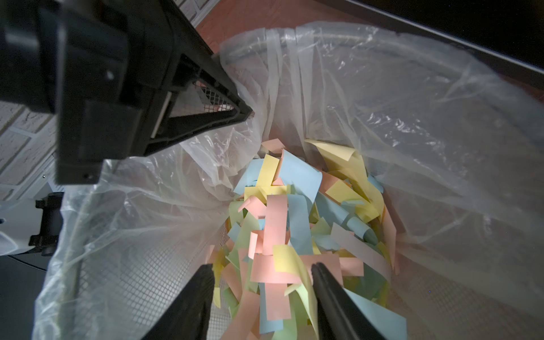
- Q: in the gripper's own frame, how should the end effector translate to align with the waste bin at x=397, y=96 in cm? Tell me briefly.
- Approximately 7.0 cm to the right and 7.4 cm up.
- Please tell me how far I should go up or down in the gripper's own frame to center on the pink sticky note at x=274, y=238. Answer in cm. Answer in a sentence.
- For the arm to point straight at the pink sticky note at x=274, y=238, its up/down shift in the gripper's own frame is 3.8 cm down.
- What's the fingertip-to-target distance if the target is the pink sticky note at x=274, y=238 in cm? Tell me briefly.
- 7.2 cm in a straight line.
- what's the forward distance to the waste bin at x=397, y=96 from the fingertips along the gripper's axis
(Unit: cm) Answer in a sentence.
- It's 4.4 cm.
